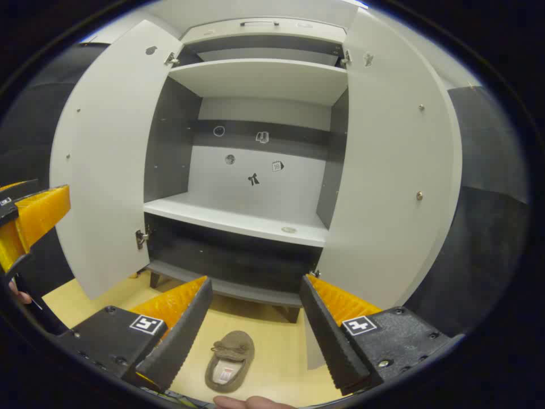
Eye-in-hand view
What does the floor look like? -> Pale yellow, like light wood
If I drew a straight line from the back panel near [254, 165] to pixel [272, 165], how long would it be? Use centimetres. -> 6.5 cm
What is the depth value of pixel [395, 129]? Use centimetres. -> 16.3 cm
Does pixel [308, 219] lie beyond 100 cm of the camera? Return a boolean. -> False
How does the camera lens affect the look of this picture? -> It is a wide fisheye view, with curved distortion and dark, rounded corners.
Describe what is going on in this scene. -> A white and dark grey cabinet stands with both doors wide open, showing mostly empty shelves and a few small markings or stickers inside. Black gripper jaws with orange parts reach in from the bottom of the view. A single brown shoe or slipper lies in front of the cabinet, and part of a person's hand shows at the bottom edge.
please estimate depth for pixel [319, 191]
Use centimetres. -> 62.4 cm
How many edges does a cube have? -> Twelve edges
